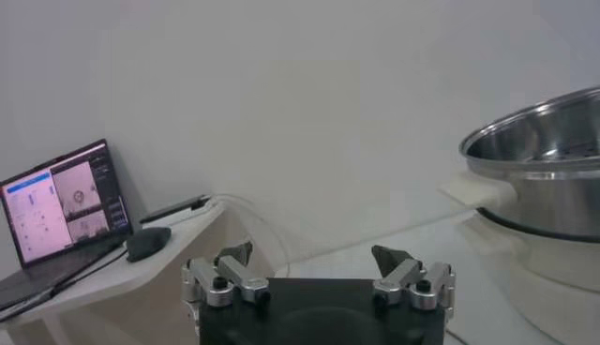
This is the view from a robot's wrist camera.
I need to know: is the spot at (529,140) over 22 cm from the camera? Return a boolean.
True
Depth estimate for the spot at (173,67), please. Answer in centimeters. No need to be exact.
That's 73 cm.
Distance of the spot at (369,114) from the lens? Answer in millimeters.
The spot at (369,114) sits about 684 mm away.
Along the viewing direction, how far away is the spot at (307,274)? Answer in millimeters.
Maybe 699 mm.
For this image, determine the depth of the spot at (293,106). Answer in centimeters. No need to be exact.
About 71 cm.
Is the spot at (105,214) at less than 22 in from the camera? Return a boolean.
False
